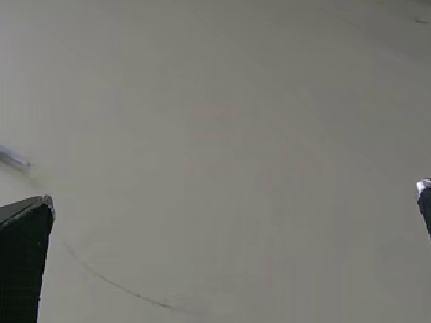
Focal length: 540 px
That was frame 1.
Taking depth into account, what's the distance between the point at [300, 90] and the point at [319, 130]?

Estimated: 31 millimetres.

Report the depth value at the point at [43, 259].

Depth: 93 millimetres.

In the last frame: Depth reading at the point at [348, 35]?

Somewhere near 308 millimetres.

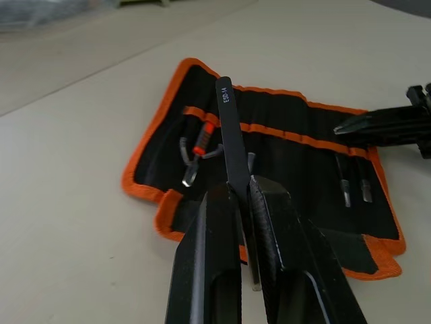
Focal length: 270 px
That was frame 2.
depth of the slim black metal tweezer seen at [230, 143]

113 millimetres, roughly.

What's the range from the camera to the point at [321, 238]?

Roughly 65 millimetres.

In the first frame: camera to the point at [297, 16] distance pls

About 328 millimetres from the camera.

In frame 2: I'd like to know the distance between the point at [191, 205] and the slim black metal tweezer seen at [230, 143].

Close to 86 millimetres.

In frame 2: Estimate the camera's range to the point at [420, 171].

The depth is 245 millimetres.

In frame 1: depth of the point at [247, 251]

190 millimetres.

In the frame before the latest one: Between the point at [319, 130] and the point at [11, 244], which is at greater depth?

The point at [319, 130] is further.

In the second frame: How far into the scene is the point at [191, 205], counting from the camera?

I'd estimate 186 millimetres.

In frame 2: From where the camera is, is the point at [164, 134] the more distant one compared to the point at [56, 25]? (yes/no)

No.

